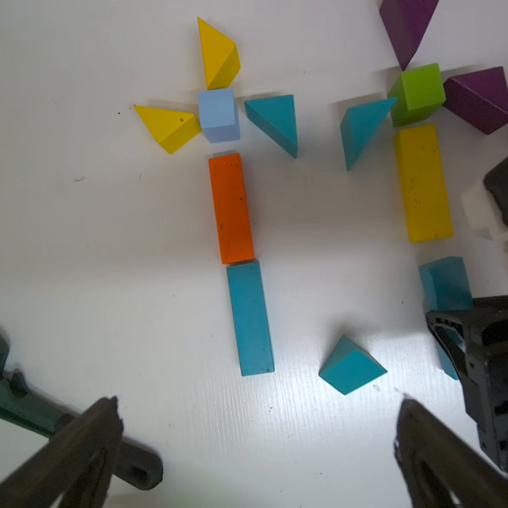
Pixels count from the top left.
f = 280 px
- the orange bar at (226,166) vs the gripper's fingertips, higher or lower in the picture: higher
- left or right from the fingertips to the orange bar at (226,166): left
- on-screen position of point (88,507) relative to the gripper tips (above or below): below
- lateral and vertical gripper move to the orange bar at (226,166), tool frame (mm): left by 28 / up by 39
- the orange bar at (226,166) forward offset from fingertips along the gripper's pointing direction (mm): 193
